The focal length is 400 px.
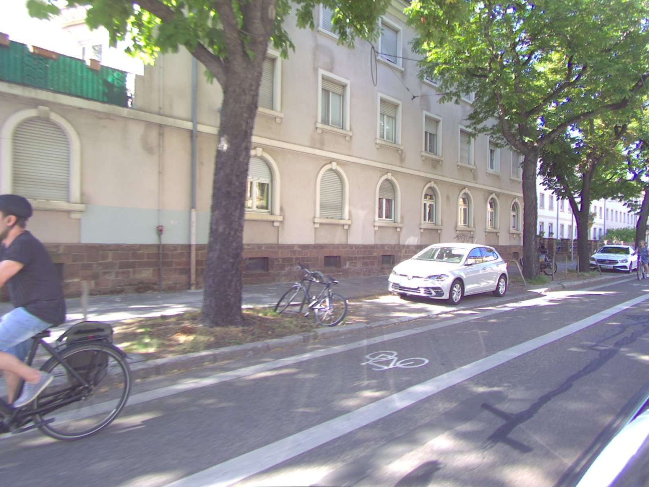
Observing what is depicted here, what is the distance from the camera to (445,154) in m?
18.6

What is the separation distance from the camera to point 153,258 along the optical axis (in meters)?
9.47

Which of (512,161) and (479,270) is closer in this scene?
(479,270)

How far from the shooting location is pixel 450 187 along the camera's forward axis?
61.9 ft

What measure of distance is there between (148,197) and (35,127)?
2.58m

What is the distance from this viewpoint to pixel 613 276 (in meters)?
18.6

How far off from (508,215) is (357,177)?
12.6 m

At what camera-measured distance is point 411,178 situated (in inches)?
658

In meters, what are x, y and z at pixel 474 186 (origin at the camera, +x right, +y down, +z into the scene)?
(7.43, -2.70, 20.35)

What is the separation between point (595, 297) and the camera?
11.4 m

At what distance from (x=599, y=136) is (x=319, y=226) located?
13.5m

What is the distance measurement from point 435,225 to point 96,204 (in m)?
13.5

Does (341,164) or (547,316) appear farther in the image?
(341,164)

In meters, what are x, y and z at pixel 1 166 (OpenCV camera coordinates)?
(-6.25, -1.44, 7.47)

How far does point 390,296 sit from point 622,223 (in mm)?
71891

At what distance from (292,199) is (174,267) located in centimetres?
422

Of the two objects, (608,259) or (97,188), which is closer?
(97,188)

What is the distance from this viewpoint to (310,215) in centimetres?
1298

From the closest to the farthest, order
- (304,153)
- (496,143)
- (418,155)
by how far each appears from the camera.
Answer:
1. (304,153)
2. (418,155)
3. (496,143)

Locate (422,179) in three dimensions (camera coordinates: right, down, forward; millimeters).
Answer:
(4160, -2605, 17318)

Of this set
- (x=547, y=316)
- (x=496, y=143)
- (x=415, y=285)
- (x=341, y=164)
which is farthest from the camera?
(x=496, y=143)

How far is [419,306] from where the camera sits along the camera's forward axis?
9.26 meters

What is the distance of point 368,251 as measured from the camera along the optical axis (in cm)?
1488
